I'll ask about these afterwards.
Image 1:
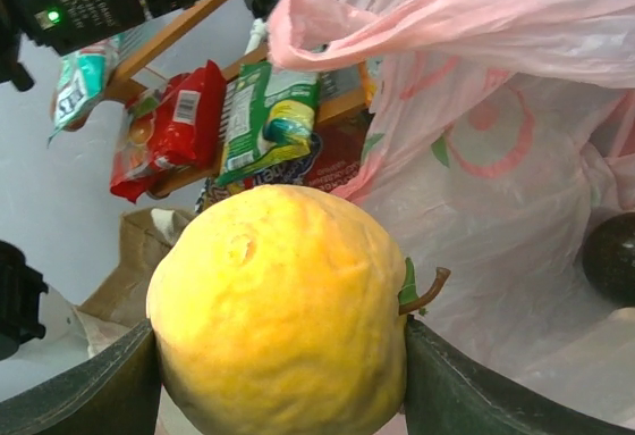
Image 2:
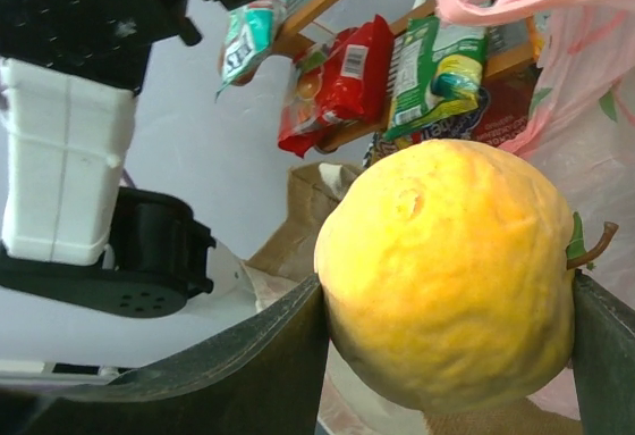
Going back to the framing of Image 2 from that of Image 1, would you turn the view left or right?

left

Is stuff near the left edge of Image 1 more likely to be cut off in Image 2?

no

